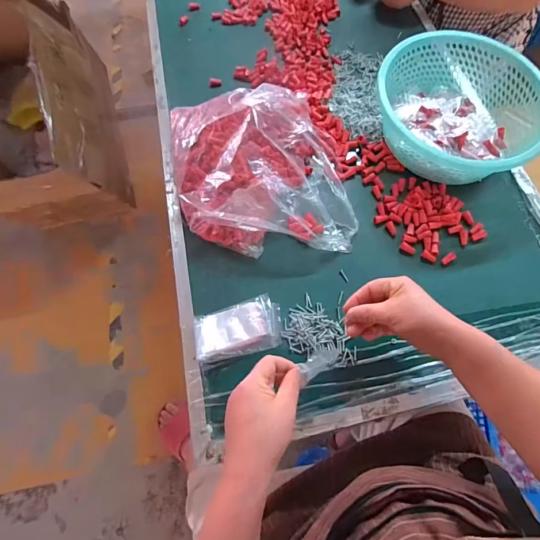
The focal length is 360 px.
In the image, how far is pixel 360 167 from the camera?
1.999 ft

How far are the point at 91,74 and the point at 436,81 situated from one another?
46.60 inches

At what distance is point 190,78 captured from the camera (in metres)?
0.75

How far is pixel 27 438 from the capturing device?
1.35 meters

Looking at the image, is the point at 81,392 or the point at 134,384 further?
the point at 81,392

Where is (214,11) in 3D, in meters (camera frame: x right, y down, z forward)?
(-0.122, -0.579, 0.800)

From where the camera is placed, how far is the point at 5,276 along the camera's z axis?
1.43 meters

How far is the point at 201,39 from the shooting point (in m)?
0.78

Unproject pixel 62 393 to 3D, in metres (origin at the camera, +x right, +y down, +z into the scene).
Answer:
(-0.748, 0.447, 1.430)

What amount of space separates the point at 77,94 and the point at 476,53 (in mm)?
1167

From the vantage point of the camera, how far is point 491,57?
57.6 centimetres

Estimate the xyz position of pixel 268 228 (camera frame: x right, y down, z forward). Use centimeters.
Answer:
(0.0, -6.5, 55.2)

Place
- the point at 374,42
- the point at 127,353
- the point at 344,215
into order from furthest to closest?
1. the point at 127,353
2. the point at 374,42
3. the point at 344,215

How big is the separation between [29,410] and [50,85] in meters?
1.08

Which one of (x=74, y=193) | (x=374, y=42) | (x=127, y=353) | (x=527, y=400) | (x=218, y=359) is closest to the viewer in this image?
(x=527, y=400)

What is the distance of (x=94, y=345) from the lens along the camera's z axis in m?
1.50

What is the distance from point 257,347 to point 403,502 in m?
0.25

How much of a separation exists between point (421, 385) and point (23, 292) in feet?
4.85

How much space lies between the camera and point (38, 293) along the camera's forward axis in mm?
1477

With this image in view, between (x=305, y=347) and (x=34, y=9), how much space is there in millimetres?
1296

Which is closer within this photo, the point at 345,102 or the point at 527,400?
the point at 527,400

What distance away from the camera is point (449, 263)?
0.54 metres

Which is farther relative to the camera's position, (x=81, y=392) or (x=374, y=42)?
(x=81, y=392)
